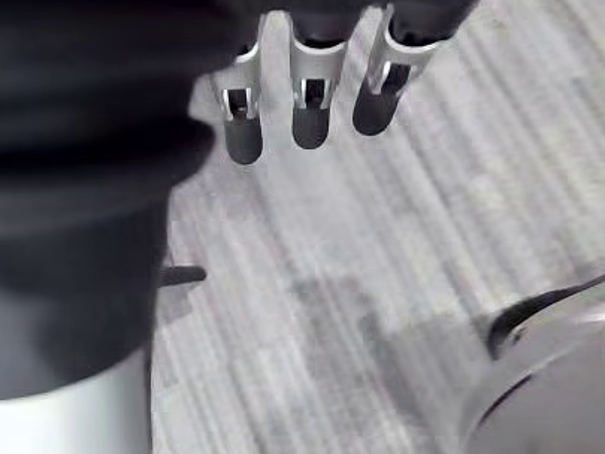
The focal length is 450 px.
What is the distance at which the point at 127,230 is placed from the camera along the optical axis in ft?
0.207

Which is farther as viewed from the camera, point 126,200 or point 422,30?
point 422,30

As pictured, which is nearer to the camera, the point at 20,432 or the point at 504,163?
the point at 20,432

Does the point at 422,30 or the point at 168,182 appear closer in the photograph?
the point at 168,182

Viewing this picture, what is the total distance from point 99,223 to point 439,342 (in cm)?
60.2

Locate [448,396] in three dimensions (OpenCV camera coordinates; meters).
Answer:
(0.185, 0.217, 0.597)

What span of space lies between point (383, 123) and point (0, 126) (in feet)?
0.452

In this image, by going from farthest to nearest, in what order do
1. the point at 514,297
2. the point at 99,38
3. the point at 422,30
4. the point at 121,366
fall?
the point at 514,297 > the point at 422,30 > the point at 121,366 > the point at 99,38

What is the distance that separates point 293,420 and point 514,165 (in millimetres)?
456

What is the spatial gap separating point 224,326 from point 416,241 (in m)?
0.306

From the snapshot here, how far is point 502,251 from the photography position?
23.68 inches

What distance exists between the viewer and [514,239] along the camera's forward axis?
601mm

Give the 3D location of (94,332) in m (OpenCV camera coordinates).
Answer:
(-0.032, 0.016, 0.066)

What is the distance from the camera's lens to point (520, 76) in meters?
0.631

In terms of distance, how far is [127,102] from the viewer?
5.6 cm

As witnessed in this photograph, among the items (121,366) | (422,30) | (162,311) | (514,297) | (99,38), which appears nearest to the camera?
(99,38)

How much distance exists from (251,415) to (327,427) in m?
0.115

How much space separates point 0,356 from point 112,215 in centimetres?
2.6

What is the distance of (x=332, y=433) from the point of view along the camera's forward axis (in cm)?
63.0

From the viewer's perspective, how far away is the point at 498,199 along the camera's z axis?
61.1 cm

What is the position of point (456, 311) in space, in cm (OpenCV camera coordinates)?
(19.5, 10.9, 60.5)

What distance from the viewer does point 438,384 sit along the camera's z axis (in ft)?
1.971

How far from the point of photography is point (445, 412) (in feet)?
1.956
